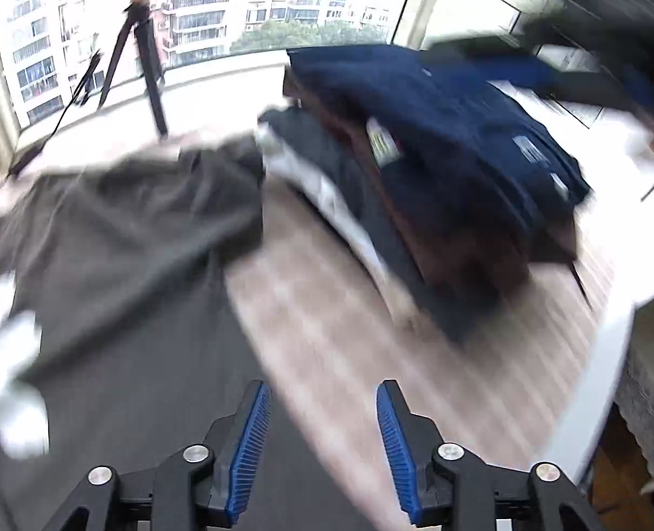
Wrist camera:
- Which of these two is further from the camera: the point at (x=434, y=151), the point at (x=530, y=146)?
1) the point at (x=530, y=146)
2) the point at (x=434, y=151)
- 1
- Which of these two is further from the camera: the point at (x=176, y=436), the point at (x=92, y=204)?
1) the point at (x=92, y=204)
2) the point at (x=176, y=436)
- 1
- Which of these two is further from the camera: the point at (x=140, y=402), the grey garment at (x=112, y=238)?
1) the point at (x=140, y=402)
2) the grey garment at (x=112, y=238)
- 2
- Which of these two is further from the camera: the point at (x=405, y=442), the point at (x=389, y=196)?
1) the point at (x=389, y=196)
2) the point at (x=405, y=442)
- 1
